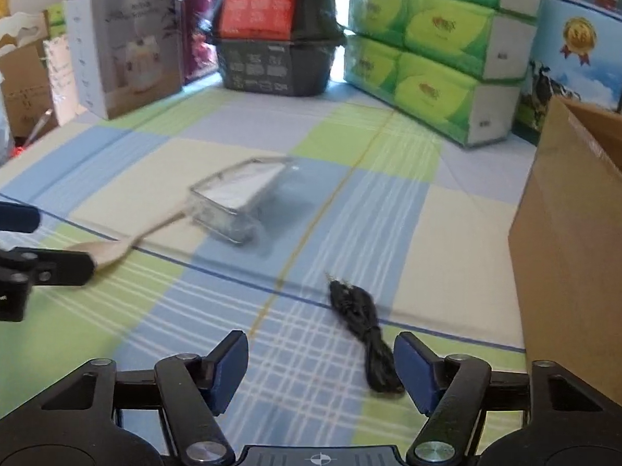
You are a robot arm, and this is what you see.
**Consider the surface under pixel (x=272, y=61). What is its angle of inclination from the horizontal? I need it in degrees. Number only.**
79

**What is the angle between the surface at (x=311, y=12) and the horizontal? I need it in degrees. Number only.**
81

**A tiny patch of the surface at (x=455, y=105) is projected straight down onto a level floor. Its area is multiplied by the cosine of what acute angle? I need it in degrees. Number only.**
89

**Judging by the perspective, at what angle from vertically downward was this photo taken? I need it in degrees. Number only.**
51

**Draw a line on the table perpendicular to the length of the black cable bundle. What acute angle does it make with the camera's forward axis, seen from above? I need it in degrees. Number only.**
72

